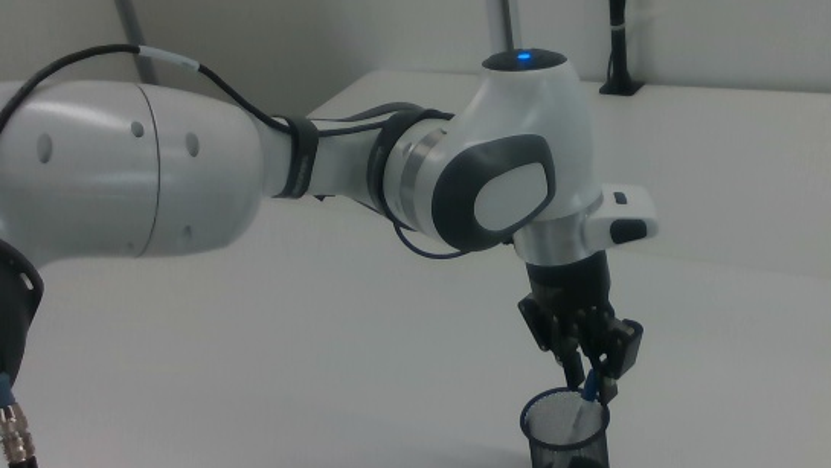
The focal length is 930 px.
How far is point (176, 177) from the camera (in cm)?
55.1
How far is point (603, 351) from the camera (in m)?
0.88
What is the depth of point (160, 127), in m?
0.55
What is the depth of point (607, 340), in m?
0.89
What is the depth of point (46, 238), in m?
0.53
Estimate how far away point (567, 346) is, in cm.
92.7
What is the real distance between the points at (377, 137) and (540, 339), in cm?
28.0
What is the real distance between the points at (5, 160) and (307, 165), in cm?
26.3
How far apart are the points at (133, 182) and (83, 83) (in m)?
0.07
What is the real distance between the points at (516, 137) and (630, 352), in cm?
25.1
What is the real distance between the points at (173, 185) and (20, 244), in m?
0.09
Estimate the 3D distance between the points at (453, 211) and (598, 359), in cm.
25.3
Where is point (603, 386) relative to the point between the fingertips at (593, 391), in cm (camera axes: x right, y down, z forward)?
0.5, -0.9, -3.5
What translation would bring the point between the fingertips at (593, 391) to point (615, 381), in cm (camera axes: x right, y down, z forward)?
1.7, -1.3, -3.5
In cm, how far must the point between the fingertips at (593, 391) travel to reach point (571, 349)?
4.9
